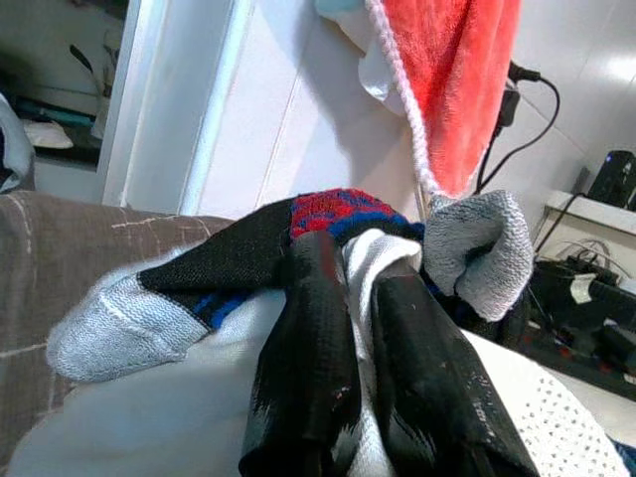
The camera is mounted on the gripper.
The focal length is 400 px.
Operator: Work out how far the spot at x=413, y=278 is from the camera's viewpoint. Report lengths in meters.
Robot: 0.080m
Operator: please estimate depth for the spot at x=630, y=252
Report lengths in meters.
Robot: 0.765m
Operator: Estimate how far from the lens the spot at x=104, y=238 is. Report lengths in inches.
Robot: 9.3in
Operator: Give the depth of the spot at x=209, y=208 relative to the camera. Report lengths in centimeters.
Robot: 31.2cm
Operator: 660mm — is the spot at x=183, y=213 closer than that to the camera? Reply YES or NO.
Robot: YES
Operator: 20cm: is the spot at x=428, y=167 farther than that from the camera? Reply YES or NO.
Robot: YES
